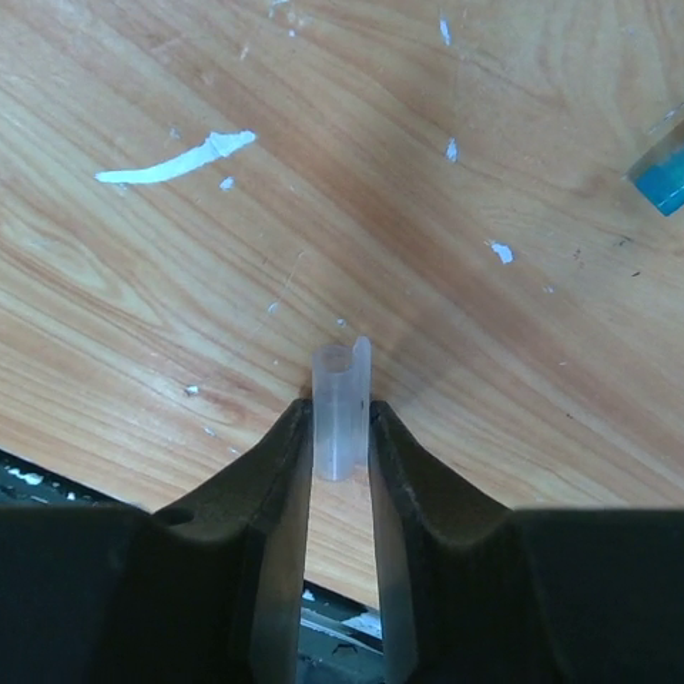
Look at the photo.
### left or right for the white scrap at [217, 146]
left

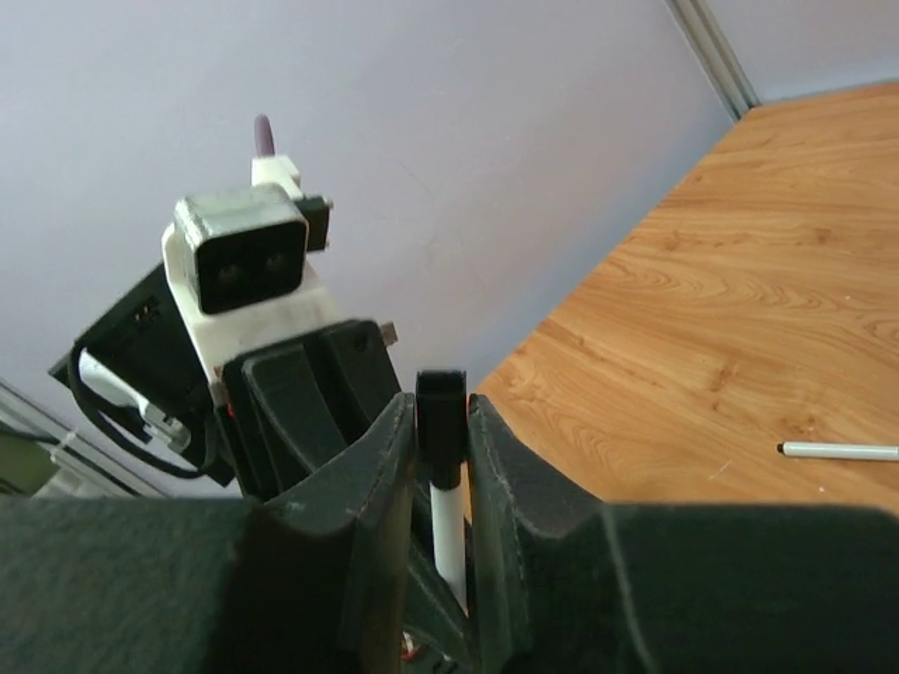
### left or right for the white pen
right

